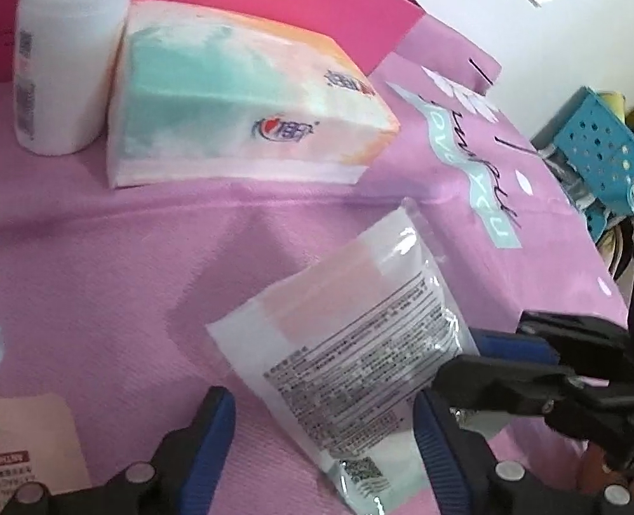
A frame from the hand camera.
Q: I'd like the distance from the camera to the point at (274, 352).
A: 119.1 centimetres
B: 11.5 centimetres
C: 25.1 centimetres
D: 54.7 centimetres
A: B
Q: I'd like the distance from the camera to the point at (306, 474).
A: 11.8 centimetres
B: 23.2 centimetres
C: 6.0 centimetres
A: A
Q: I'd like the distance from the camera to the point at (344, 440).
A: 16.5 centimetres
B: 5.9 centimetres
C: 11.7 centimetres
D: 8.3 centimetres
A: C
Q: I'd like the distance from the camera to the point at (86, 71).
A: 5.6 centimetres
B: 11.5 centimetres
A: B
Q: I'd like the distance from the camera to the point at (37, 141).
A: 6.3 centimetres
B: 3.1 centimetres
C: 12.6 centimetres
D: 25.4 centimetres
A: C
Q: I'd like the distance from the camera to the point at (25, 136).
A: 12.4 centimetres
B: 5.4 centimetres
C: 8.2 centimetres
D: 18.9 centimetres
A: A
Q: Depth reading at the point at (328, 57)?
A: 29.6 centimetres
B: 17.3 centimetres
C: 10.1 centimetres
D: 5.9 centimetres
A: B
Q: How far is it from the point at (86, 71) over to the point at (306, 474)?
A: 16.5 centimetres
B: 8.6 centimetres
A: A
